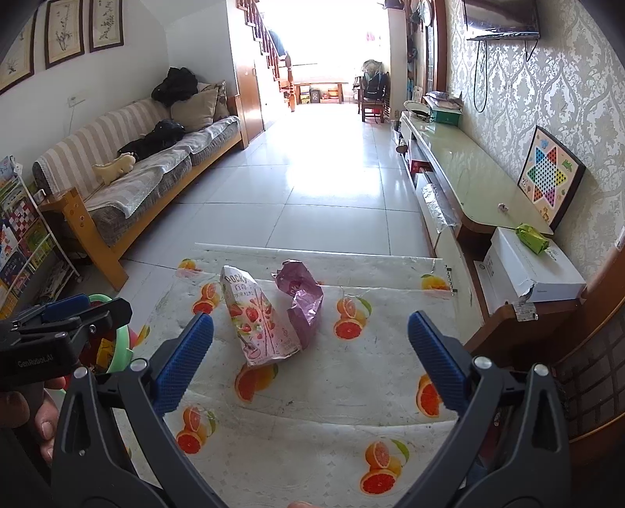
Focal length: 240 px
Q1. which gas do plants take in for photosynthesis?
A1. Carbon dioxide

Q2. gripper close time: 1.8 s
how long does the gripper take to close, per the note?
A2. The gripper takes 1.8 s to close.

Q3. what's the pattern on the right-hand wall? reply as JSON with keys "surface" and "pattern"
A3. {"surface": "right-hand wall", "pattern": "ornate floral damask"}

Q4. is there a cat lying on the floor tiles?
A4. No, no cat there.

Q5. Find the depth of the crumpled purple wrapper near column 303, row 301.
A5. 32.9 cm

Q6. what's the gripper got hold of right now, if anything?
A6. The gripper is open and isn't holding anything.

Q7. Find the real distance, not the image one, between the long low cabinet near column 469, row 184 and the orange-print cloth near column 352, row 391.
A7. 81.8 cm

Q8. Which is at a greater distance from the camera, the sofa near column 149, row 172 or the long low cabinet near column 469, row 184?
A8. the sofa

